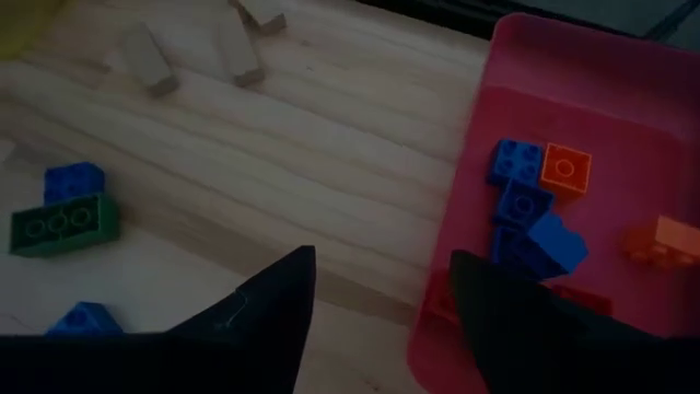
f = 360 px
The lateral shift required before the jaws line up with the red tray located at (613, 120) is 8.1 inches to the right.
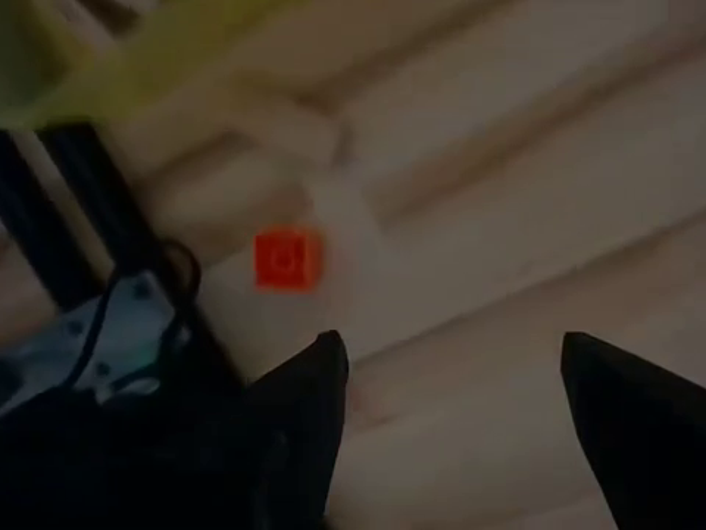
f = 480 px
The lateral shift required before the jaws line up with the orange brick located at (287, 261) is 3.2 inches to the left.
